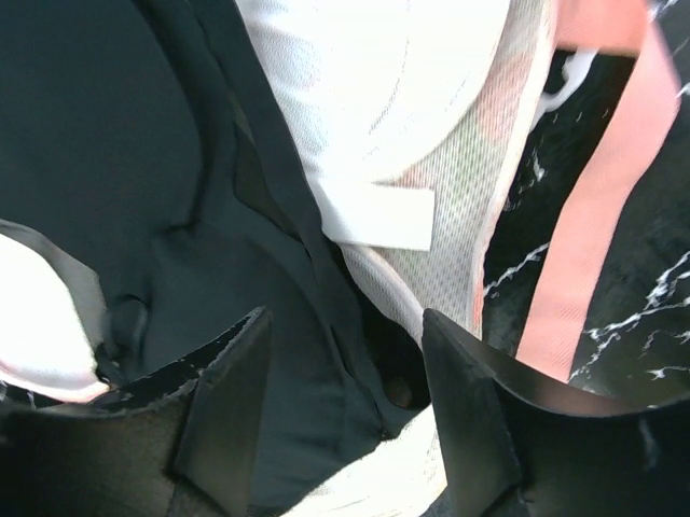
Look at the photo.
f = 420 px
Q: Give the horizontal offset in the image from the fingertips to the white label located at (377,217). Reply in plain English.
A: With respect to the gripper tips, the lateral displacement of the white label located at (377,217) is 1.3 centimetres to the right.
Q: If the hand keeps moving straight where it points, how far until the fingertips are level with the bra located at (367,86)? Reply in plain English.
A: The forward offset of the bra located at (367,86) from the gripper's fingertips along the gripper's pointing direction is 7.4 centimetres.
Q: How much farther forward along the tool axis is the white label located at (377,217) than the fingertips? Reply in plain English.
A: Counting only the direction the gripper points, the white label located at (377,217) is ahead of the jaw tips by 3.7 centimetres.
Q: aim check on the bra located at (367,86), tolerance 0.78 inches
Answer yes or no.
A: No.
